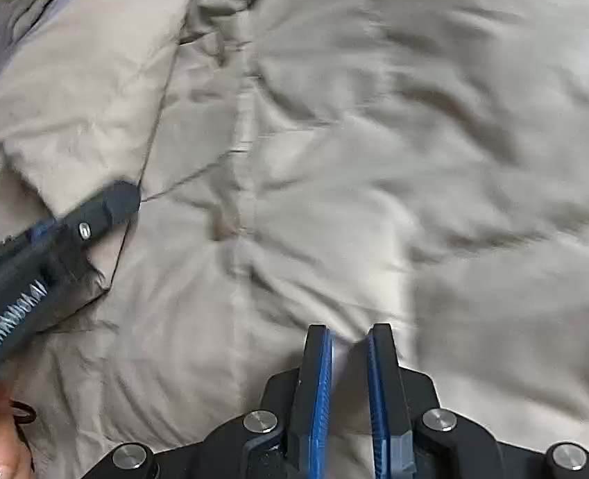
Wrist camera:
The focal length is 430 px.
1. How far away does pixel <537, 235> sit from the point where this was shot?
0.101 meters.
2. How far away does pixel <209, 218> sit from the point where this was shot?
0.152 meters.
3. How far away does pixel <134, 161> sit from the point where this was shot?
0.178 meters.
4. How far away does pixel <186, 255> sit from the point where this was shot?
0.152 meters.
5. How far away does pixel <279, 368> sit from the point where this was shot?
0.123 meters.
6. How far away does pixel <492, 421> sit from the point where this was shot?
0.094 meters.
